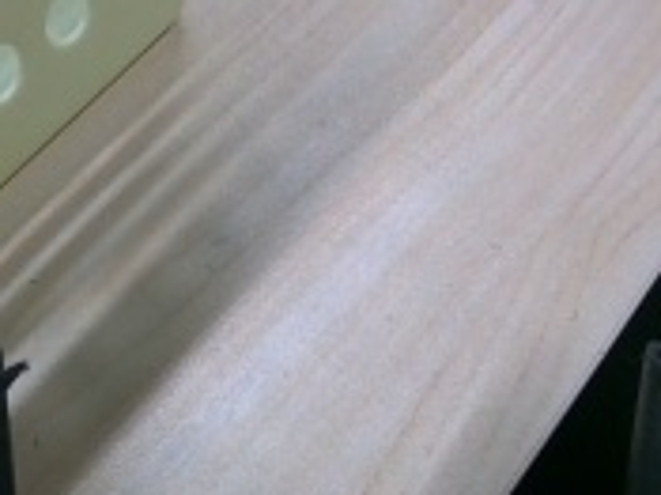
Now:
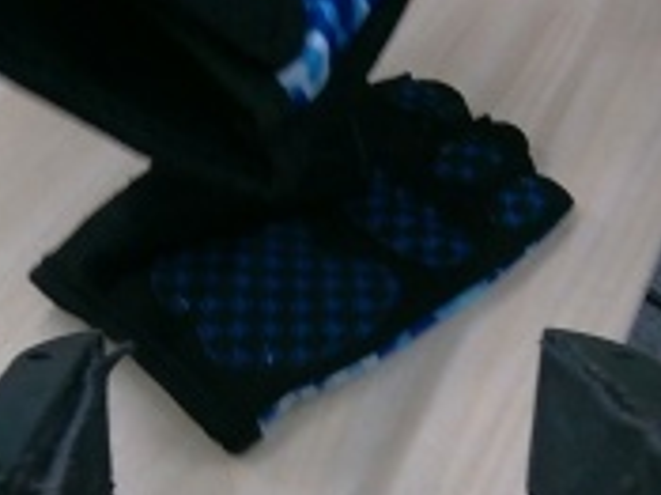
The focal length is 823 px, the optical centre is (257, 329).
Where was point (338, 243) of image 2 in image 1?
out of view
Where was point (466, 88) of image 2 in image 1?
out of view
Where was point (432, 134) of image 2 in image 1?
out of view
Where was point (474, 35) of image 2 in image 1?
out of view
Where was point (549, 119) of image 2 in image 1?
out of view
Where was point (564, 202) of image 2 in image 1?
out of view
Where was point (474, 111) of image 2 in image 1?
out of view
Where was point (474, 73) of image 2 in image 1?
out of view
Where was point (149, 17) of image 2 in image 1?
out of view
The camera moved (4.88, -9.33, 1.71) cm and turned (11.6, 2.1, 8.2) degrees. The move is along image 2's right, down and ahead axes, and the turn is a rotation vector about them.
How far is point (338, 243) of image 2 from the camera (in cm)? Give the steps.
Match in image 1: out of view, so can't triangulate
Depth by eye ~ 19.1 cm
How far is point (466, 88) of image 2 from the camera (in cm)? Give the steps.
Match in image 1: out of view, so can't triangulate
Depth by eye ~ 23.8 cm
